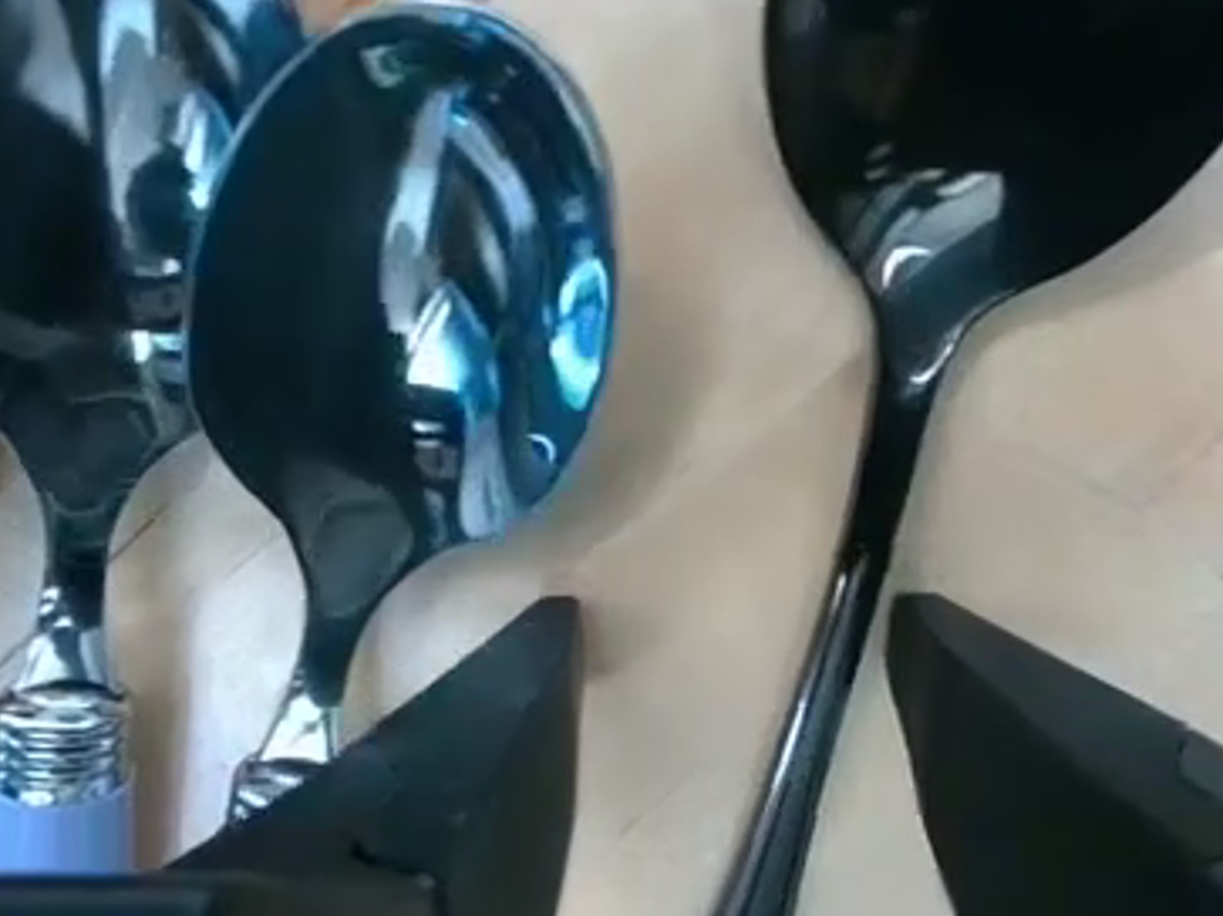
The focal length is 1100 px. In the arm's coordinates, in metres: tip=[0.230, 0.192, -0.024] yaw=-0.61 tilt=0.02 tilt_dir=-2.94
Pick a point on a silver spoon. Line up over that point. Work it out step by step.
Silver spoon: pixel (402, 277)
Going straight down, the gripper lands at: (754, 649)
Error right in the picture ≈ -0.033 m
Error up in the picture ≈ 0.038 m
Picture right, in the arm's axes = (cos(yaw), sin(yaw)) = (cos(-0.61), sin(-0.61)) = (0.820, -0.573)
Picture up, in the arm's axes = (-sin(yaw), cos(yaw)) = (0.573, 0.820)
Move = error right × picture right + error up × picture up = -0.033 × (0.820, -0.573) + 0.038 × (0.573, 0.820) = (-0.005, 0.050) m
New position = tip + move = (0.230, 0.192) + (-0.005, 0.050) = (0.225, 0.242) m
Length of the move = √((-0.005)² + 0.050²) = 0.050 m
Already lined up (within 0.02 m)? 0.050 ≥ 0.02, so no
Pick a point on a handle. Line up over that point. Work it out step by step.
Handle: pixel (769, 867)
Going straight down, the gripper lands at: (754, 649)
Error right in the picture ≈ 0.002 m
Error up in the picture ≈ -0.022 m
Picture right, in the arm's axes = (cos(yaw), sin(yaw)) = (cos(-0.61), sin(-0.61)) = (0.820, -0.573)
Picture up, in the arm's axes = (-sin(yaw), cos(yaw)) = (0.573, 0.820)
Move = error right × picture right + error up × picture up = 0.002 × (0.820, -0.573) + (-0.022) × (0.573, 0.820) = (-0.011, -0.019) m
New position = tip + move = (0.230, 0.192) + (-0.011, -0.019) = (0.219, 0.173) m
Length of the move = √((-0.011)² + (-0.019)²) = 0.022 m
Already lined up (within 0.02 m)? 0.022 ≥ 0.02, so no
